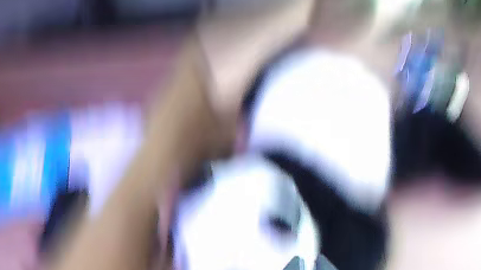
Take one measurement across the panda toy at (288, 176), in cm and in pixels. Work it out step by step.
True size ≈ 17.0 cm
Edges: (177, 201), (473, 135)
Apparent size = √((473 − 177)² + (201 − 135)²) = 303 px
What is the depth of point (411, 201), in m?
0.307
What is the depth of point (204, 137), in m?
0.342
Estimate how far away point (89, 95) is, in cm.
42.5
